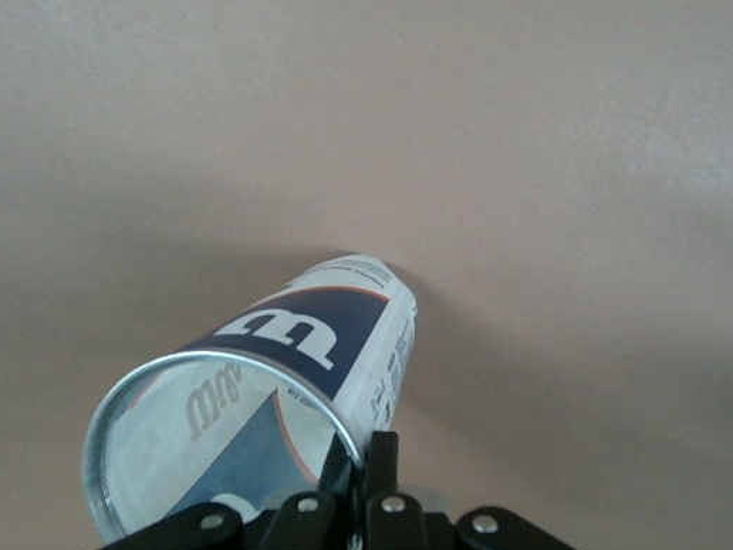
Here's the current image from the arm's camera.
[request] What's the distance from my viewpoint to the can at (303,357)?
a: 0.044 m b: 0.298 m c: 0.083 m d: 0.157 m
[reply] d
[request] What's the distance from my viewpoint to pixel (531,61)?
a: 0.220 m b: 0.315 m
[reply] b
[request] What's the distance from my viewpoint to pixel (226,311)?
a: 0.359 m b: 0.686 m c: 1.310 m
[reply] a
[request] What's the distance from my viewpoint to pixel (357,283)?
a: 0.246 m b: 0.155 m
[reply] a
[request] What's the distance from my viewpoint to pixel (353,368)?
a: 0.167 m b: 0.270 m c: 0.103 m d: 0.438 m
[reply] a
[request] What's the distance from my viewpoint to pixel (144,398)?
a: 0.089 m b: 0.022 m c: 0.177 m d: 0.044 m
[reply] c
